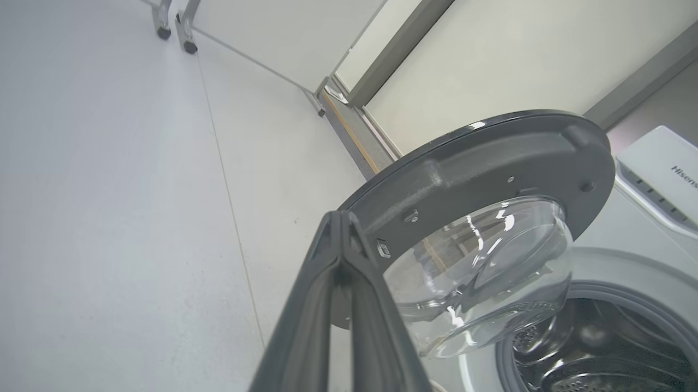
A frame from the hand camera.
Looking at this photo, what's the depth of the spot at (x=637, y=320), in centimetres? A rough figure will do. 43 centimetres
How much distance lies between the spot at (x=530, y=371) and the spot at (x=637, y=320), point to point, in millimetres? 221 millimetres
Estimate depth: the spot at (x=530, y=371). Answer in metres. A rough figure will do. 0.54 metres
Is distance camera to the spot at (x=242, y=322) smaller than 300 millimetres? nope
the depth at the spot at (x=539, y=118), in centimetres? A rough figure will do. 23 centimetres
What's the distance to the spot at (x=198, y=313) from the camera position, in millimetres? 592 millimetres
